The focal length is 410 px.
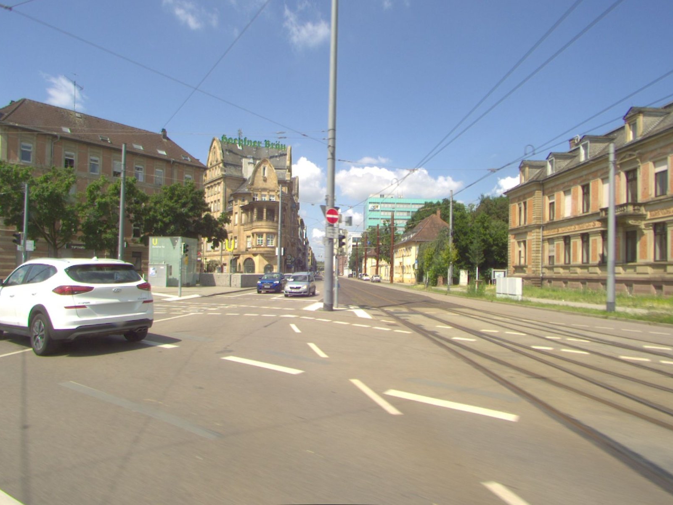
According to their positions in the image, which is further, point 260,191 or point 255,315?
point 260,191

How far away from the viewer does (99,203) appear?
39.8m

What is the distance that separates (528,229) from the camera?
4422 centimetres

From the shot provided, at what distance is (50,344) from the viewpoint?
22.1 feet

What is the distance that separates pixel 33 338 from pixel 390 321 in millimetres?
9553

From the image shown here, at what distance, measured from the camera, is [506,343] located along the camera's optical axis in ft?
32.0

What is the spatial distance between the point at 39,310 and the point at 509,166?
52.0 feet

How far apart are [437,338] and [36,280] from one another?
8.53 metres

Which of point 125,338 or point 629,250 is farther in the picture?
point 629,250

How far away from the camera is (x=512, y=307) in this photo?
2180cm

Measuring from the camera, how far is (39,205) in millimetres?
38299

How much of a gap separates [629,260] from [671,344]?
2510 centimetres

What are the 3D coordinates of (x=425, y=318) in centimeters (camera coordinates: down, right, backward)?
(223, 310, -1445)

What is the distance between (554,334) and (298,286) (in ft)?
55.1

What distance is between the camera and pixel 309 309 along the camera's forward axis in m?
15.4

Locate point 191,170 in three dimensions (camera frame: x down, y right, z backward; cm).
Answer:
(-1102, -2032, -5732)

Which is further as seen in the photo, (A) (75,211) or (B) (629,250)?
(A) (75,211)

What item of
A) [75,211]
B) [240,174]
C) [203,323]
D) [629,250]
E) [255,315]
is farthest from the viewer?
[240,174]

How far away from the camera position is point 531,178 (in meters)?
43.6

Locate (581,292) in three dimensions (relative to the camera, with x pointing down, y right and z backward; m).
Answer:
(2.89, 18.19, -31.14)

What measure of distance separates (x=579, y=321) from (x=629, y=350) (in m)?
6.71

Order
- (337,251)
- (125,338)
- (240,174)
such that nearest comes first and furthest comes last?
(125,338) < (337,251) < (240,174)

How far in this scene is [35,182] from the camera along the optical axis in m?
35.4
